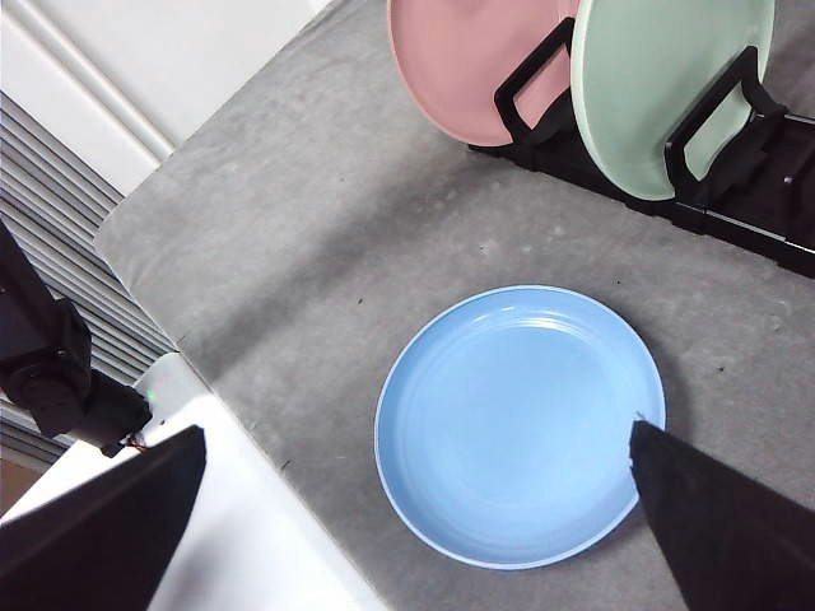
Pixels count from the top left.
Along where the gripper points, the separation between its tips and the rack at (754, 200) is 30.7 cm.
In this image, the blue plate at (511, 404) sits on the gripper's right.
The green plate at (646, 56) lies at roughly 38.5 cm from the camera.
The forward distance from the fingertips along the tool axis to the blue plate at (511, 404) is 25.2 cm.
The lateral offset of the green plate at (646, 56) from the gripper fingertips is 15.2 cm right.
With respect to the gripper tips, the lateral displacement of the rack is 24.1 cm right.
